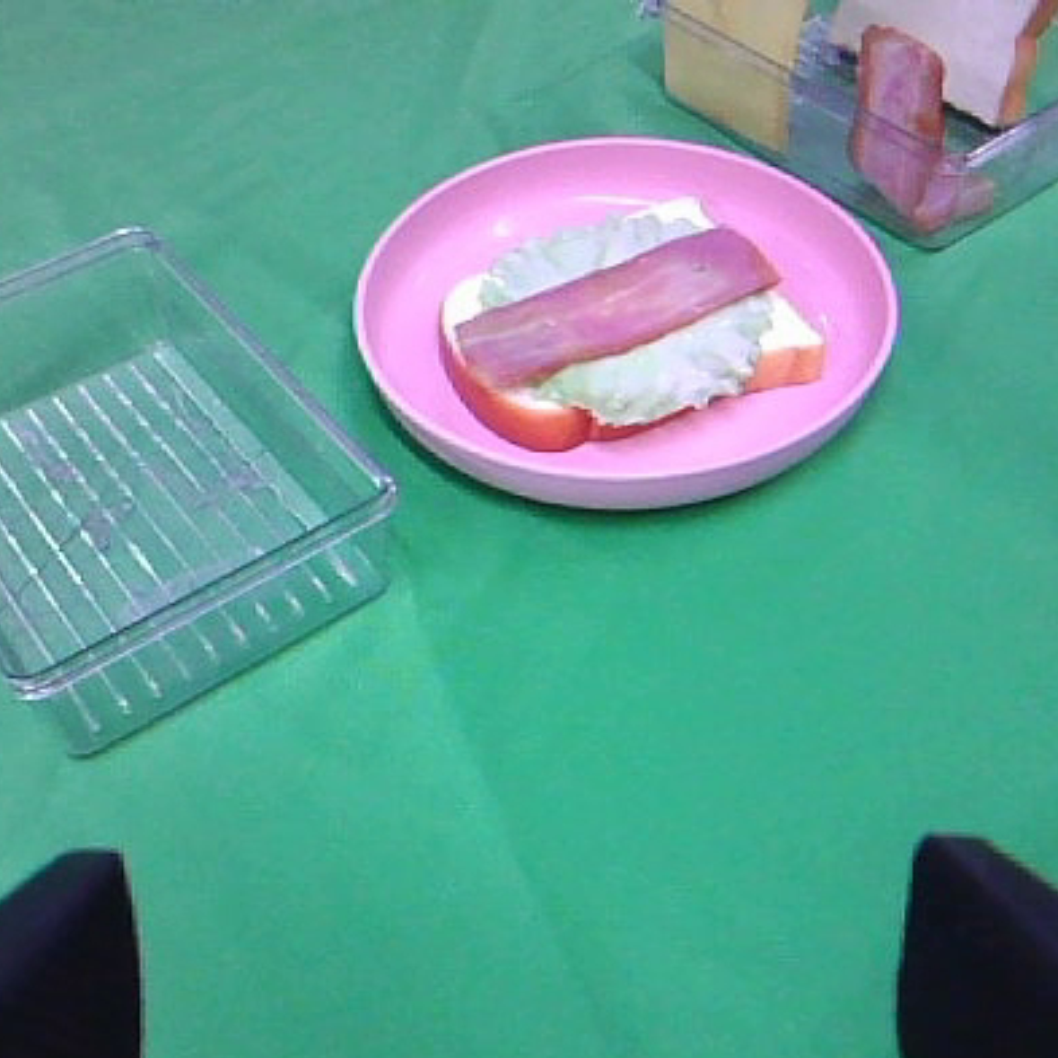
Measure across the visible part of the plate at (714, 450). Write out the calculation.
Actual span ≈ 20.7 cm
Edges: (356, 323), (895, 323)
Apparent span = 895 - 356 = 539 px
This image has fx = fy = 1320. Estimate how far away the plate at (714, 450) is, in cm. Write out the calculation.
Distance from the camera = focal length · actual span / apparent span = 1320 · 20.7 / 539 = 50.7 cm
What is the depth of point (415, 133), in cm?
65.7
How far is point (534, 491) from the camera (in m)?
0.475
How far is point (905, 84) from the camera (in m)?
0.566
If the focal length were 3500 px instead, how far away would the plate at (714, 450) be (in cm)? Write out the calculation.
Distance from the camera = focal length · actual span / apparent span = 3500 · 20.7 / 539 = 134.4 cm
